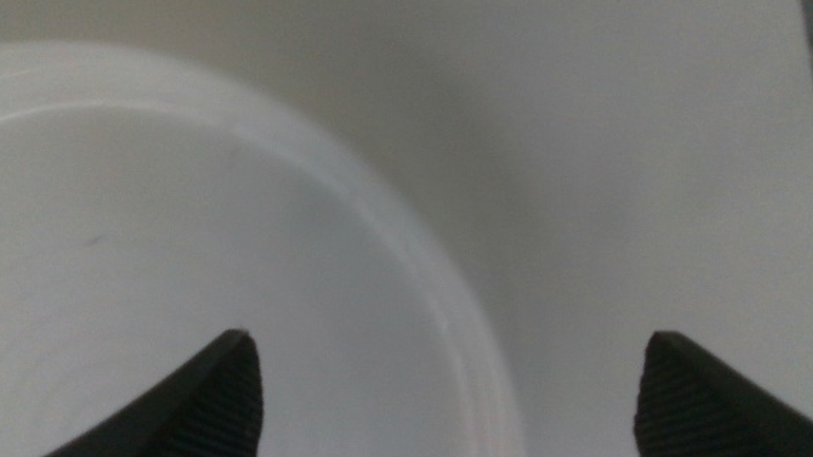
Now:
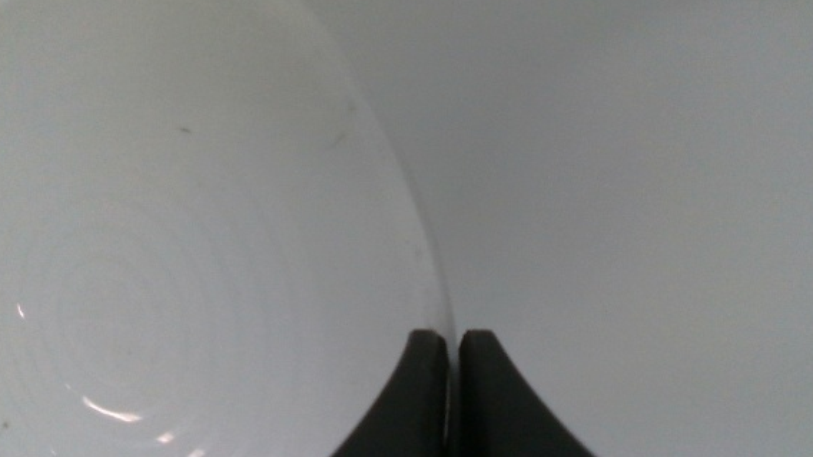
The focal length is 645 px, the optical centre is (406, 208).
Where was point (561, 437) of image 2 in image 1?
on the gripper
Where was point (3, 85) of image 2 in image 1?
out of view
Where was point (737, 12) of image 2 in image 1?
out of view
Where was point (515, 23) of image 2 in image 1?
out of view
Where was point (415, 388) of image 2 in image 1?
on the gripper
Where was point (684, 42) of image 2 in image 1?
out of view
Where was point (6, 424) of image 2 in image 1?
out of view
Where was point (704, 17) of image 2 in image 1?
out of view
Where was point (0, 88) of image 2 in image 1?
out of view
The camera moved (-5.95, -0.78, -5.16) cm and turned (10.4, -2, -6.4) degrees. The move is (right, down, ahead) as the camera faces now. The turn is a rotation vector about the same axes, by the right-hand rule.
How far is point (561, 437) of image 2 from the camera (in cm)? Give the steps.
Match in image 1: it moves with the camera, so can't triangulate
Depth: about 8.1 cm
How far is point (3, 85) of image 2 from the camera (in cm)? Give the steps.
Match in image 1: out of view, so can't triangulate
Depth: about 14.0 cm
